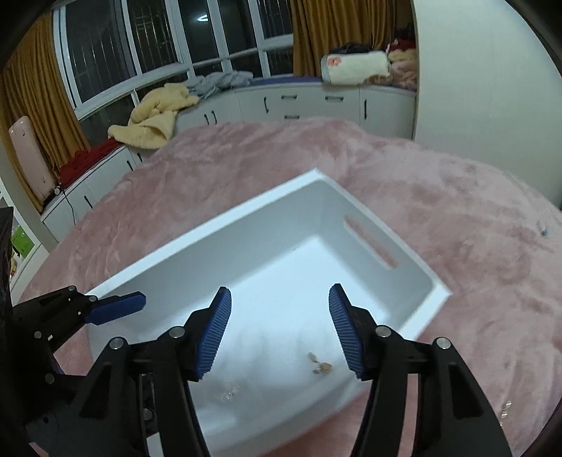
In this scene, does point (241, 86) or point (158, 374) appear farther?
point (241, 86)

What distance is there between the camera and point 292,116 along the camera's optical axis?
1491 millimetres

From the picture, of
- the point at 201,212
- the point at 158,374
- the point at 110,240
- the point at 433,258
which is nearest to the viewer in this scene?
the point at 158,374

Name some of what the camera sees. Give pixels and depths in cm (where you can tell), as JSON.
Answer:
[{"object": "yellow towel", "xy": [155, 120], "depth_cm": 107.6}, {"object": "white plastic bin", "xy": [436, 278], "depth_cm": 14.5}, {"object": "pink plush blanket", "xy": [474, 218]}]

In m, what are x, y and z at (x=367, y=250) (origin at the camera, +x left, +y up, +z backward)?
(-0.091, -0.018, -0.215)

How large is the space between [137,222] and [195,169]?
216 millimetres

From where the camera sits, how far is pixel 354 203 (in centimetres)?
19.9

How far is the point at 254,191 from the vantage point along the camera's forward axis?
33.8 centimetres

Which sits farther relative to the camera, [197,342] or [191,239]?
[191,239]

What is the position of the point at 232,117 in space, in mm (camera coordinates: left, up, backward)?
(425, 1004, -1646)

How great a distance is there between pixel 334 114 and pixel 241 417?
1602 millimetres

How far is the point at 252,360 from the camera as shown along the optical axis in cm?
20.2

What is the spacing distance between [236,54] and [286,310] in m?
2.69

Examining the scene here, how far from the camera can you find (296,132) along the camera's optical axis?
1.561 ft

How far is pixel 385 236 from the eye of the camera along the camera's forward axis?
0.593 feet

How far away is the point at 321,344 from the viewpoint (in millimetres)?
210

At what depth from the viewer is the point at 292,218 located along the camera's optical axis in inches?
9.41

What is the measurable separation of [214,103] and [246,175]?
149.3 cm
